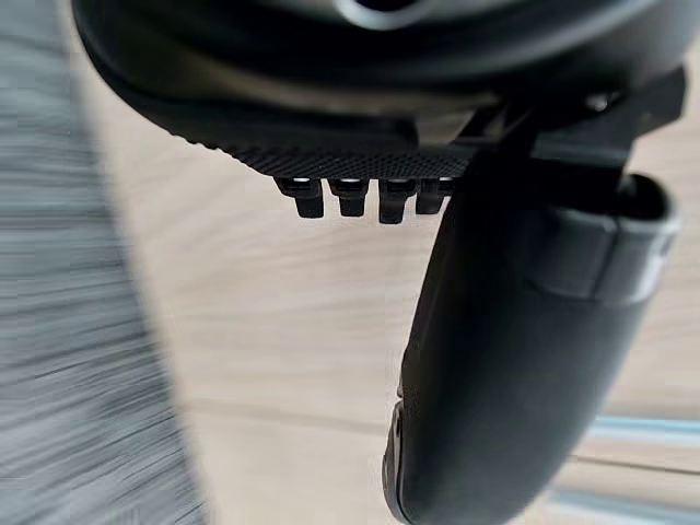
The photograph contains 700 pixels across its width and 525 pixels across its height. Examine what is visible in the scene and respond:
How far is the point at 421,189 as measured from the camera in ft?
0.397

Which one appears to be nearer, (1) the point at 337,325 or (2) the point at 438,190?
(2) the point at 438,190

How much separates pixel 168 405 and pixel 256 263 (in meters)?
0.371

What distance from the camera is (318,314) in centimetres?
39.1

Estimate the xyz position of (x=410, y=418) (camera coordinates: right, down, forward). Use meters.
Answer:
(0.010, 0.030, 0.071)

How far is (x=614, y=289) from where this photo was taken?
46 mm

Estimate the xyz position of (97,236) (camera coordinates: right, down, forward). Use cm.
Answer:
(-44.8, -7.0, 54.6)

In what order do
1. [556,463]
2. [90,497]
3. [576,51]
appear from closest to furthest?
[576,51], [556,463], [90,497]

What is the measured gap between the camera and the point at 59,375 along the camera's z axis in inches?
19.13

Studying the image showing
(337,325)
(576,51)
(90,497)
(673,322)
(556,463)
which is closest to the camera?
(576,51)

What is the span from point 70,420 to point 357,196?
604 mm

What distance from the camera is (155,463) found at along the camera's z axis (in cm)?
56.6

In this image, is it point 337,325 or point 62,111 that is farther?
point 62,111

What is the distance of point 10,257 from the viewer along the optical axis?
46.1 centimetres

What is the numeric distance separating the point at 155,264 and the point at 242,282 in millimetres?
212

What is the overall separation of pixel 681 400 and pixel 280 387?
1.363ft

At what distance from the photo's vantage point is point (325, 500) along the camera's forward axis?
1.468 feet

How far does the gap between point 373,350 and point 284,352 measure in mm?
143

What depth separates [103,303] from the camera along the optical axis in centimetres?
54.0

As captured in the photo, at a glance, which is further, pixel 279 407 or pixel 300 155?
pixel 279 407

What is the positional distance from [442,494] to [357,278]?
0.941ft

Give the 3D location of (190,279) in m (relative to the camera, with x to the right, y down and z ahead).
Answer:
(-0.271, 0.002, 0.508)

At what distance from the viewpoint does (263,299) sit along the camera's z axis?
43.5 centimetres
